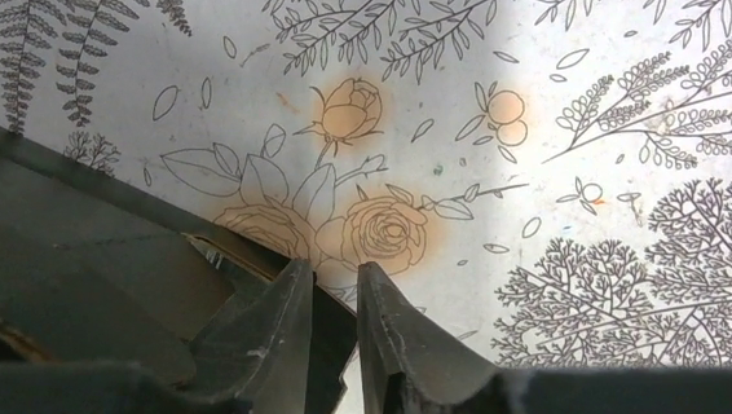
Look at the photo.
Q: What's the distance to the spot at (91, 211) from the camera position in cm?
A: Roughly 15.2 centimeters
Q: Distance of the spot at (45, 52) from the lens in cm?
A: Roughly 16.1 centimeters
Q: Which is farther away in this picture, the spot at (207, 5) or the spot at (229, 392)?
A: The spot at (207, 5)
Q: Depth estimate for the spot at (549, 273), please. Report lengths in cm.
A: Roughly 17.7 centimeters
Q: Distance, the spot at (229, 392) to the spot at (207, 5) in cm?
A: Roughly 12.4 centimeters
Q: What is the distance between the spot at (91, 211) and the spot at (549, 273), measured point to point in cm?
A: Roughly 13.7 centimeters
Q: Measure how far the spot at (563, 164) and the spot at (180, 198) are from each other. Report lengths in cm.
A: Roughly 11.7 centimeters
